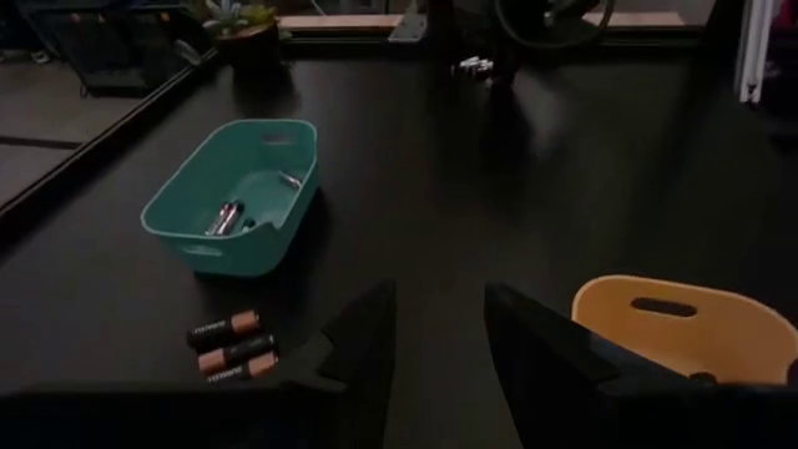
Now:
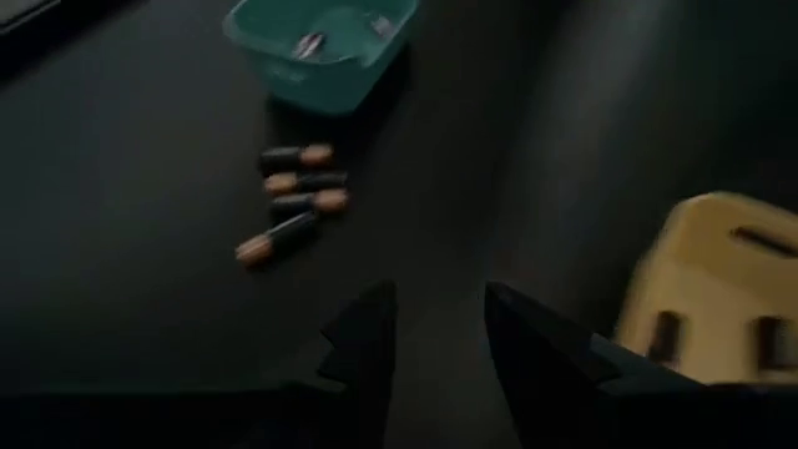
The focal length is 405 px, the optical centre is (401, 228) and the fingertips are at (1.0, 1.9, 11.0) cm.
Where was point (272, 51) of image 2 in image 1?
[185, 236]
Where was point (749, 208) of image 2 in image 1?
[641, 281]
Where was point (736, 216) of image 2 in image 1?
[633, 289]
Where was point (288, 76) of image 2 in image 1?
[206, 252]
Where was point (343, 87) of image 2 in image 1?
[261, 251]
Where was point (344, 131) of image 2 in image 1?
[274, 281]
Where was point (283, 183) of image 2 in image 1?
[214, 361]
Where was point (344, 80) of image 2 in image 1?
[260, 245]
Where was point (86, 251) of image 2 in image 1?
out of view
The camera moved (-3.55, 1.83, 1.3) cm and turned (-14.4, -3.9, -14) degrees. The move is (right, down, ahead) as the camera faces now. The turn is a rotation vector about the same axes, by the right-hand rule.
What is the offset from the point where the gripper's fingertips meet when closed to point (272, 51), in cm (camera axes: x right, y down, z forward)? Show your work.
Same point in image 1: (185, 236)
Lens distortion: small
Corrected for the turn = (185, 236) rotated by (14.4, 3.9, 14) degrees = (228, 84)
Parallax in x = 228 − 272 = -44 px
Pixels from centre = 228 − 401 = -173 px
Depth = (focal length × move right − pixels from centre × move ahead) / parallax = (405 × (-3.55) − (-173) × 1.3) / (-44) = (-1437.75 − (-224.9)) / (-44) = -1212.85 / (-44) = 27.6 cm
Right of the camera = (x − centre x) × depth / focal length = (272 − 401) × 27.6 / 405 = -8.8 cm
Down from the camera = (y − centre y) × depth / focal length = (51 − 228) × 27.6 / 405 = -12.1 cm
Offset = (right, down, depth) − fingertips = (-8.8, -12.1, 27.6) − (1.0, 1.9, 11.0) = (-9.8, -14.0, 16.6) cm
Between the fingers? no
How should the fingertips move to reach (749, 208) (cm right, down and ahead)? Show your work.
Same point in image 1: (641, 281)
Lens distortion: small
Corrected for the turn = (641, 281) rotated by (14.4, 3.9, 14) degrees = (666, 241)
Parallax in x = 666 − 749 = -83 px
Pixels from centre = 666 − 401 = 265 px
Depth = (focal length × move right − pixels from centre × move ahead) / parallax = (405 × (-3.55) − 265 × 1.3) / (-83) = (-1437.75 − 344.5) / (-83) = -1782.25 / (-83) = 21.5 cm
Right of the camera ≈ 18.8 cm
Down from the camera ≈ -1.0 cm
Offset = (right, down, depth) − fingertips = (18.8, -1.0, 21.5) − (1.0, 1.9, 11.0) = (17.8, -2.9, 10.5) cm
Between the fingers? no
